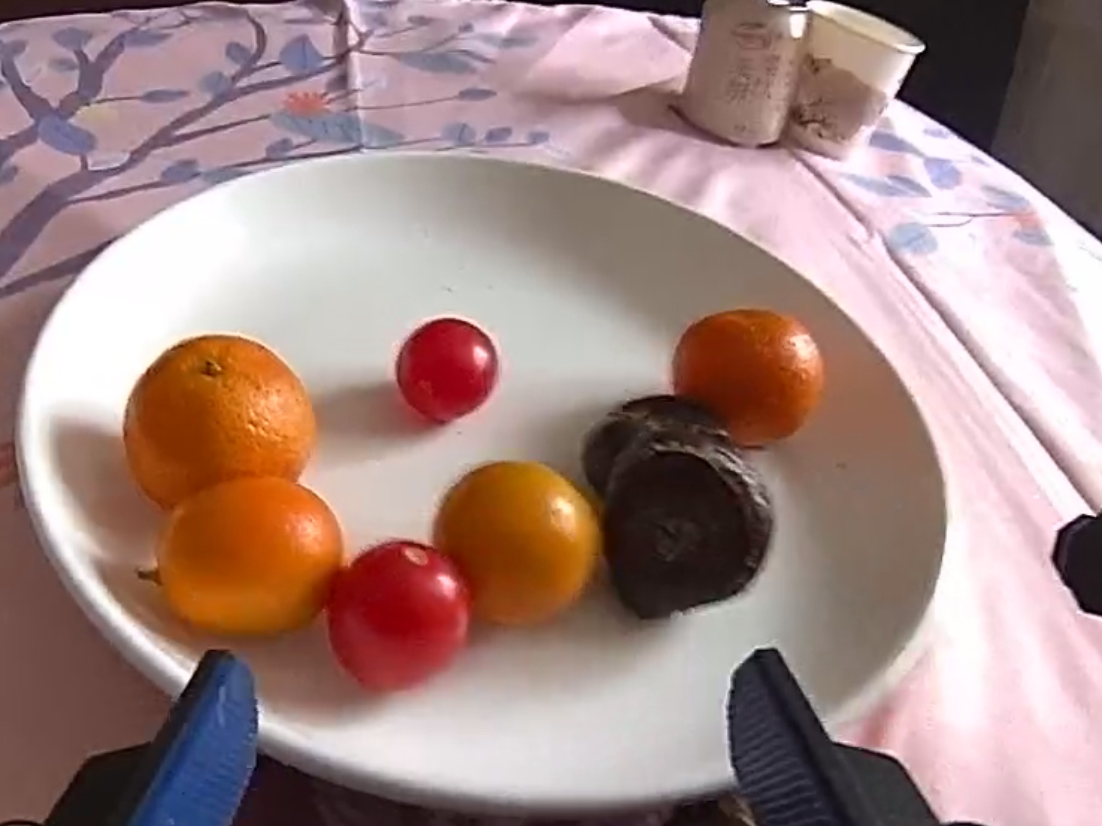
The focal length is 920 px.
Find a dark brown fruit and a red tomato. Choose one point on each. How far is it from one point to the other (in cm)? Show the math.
Dark brown fruit: at (684, 526), depth: about 21.1 cm
Red tomato: at (397, 614), depth: about 18.2 cm
Offset in the image plane: about 6.6 cm
Depth offset = 21.1 - 18.2 = 2.9 cm
Total distance = sqrt(offset in the image plane^2 + depth offset^2) = sqrt(6.6^2 + 2.9^2) = 7.2 cm
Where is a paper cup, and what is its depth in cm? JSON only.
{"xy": [854, 76], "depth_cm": 48.1}
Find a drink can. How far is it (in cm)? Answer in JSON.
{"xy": [741, 60], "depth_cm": 47.5}
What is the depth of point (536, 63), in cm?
54.7
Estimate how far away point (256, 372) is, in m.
0.21
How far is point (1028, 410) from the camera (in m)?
0.34
